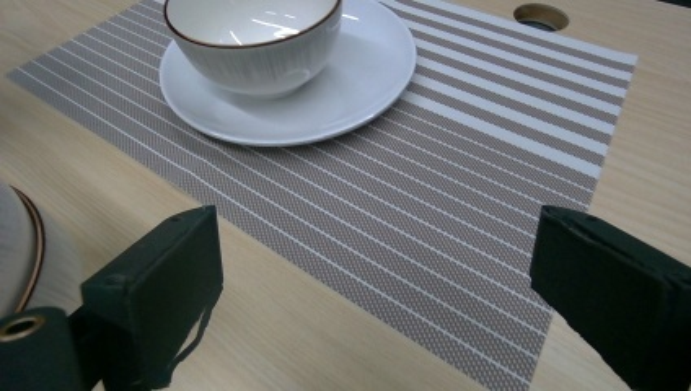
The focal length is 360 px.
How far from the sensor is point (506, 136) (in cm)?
24.9

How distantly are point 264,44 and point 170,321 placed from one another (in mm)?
171

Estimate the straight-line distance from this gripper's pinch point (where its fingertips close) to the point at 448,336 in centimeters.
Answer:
10.0

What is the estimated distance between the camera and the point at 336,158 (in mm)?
242

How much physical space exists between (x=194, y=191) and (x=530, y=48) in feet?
0.98

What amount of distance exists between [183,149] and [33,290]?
138 mm

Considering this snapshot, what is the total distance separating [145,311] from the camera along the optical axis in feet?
0.20

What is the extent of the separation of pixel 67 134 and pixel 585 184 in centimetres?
36.6

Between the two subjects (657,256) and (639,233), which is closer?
(657,256)

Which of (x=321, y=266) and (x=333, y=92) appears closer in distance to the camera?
(x=321, y=266)

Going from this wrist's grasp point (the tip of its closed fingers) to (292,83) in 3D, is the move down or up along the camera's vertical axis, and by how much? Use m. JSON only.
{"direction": "up", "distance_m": 0.080}

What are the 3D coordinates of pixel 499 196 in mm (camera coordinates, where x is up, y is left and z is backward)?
(-1, -97, -222)

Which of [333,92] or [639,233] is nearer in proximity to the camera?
[639,233]

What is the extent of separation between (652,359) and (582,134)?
0.23m

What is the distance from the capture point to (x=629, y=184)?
0.22 m

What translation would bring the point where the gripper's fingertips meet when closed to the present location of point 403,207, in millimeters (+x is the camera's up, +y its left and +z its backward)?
(-1, -27, -106)

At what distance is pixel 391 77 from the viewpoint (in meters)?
0.27

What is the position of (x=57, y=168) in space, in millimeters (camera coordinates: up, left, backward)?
(18, 200, -245)

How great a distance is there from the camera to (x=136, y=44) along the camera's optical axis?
0.33m

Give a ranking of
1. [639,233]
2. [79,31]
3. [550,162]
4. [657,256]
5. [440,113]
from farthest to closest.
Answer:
1. [79,31]
2. [440,113]
3. [550,162]
4. [639,233]
5. [657,256]

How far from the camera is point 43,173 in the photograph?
243mm

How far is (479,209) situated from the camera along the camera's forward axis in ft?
0.71

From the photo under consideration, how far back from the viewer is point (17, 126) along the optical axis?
0.27 m

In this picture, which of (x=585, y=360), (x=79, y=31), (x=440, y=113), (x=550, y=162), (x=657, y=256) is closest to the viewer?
(x=657, y=256)

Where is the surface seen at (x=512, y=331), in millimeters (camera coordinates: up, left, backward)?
(-69, -84, -177)

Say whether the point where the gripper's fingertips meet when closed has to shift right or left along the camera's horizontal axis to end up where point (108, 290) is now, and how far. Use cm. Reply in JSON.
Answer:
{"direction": "left", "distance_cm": 4.7}

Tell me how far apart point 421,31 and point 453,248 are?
8.56 inches
